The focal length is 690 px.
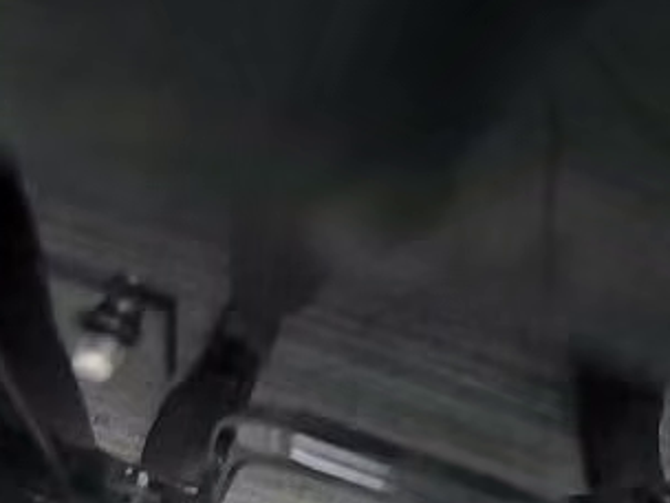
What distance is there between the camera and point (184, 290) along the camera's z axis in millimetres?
205

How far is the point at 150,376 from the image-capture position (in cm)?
23.0

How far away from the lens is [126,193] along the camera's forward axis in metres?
0.179

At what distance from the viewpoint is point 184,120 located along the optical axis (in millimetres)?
176

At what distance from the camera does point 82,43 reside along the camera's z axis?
0.541 ft

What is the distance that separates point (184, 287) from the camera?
204 mm

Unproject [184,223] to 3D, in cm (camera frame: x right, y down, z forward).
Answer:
(-4.3, -0.8, 18.6)

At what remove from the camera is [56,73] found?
166mm

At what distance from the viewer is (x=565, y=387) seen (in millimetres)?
220

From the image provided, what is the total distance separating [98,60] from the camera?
16.6cm
